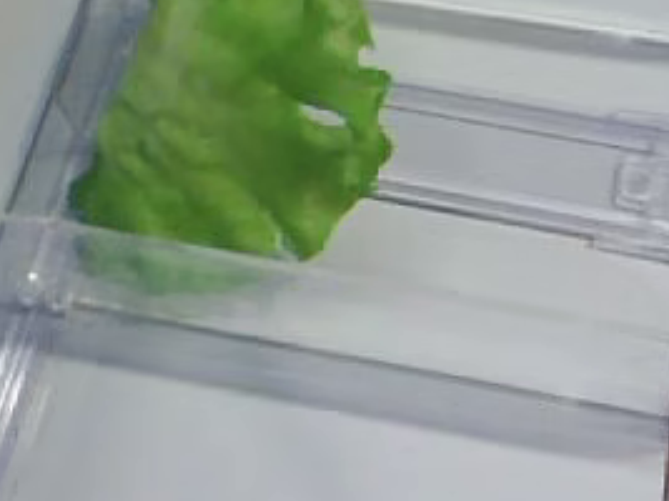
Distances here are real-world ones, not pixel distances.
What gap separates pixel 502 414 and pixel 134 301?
9.7 cm

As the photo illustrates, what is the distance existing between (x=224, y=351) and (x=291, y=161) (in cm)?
6.1

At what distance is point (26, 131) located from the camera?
0.34m

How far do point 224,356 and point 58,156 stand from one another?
0.241 feet

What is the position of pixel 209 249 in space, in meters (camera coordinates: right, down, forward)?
(-0.030, 0.000, 0.297)

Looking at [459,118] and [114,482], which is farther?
[459,118]

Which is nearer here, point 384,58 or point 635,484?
point 635,484

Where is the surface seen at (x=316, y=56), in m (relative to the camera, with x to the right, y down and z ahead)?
(-0.004, -0.040, 0.252)

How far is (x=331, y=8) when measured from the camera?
0.801ft

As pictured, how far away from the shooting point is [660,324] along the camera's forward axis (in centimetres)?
30.9

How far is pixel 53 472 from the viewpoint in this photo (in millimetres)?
302

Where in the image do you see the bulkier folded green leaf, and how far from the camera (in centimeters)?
[241,71], 26.6 centimeters

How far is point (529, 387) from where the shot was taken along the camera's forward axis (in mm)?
304

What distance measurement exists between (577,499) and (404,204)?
0.09 metres

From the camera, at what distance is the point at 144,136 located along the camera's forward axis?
287 millimetres

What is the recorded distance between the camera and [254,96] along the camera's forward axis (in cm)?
26.8

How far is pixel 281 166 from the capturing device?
277 mm

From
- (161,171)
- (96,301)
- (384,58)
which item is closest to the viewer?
(161,171)
